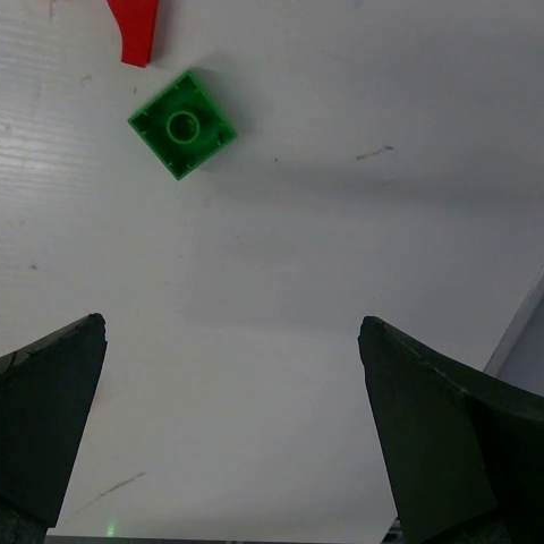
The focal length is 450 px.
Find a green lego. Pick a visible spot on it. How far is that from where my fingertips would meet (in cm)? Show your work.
Where the fingertips would meet: at (229, 325), depth ~ 14.9 cm
Green lego: at (183, 125), depth ~ 18.1 cm
Ahead = object depth - fingertip depth = 18.1 - 14.9 = 3.2 cm
Right of the fingertips ~ -2.0 cm
Down from the fingertips ~ -7.7 cm
Straight-line distance = sqrt(ahead**2 + right**2 + down**2) = sqrt(3.2**2 + (-2.0)**2 + (-7.7)**2) = 8.6 cm
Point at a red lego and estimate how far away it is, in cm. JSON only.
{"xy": [135, 16], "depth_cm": 16.3}
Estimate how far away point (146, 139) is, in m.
0.180
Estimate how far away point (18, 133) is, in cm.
19.5
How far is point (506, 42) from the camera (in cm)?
19.0
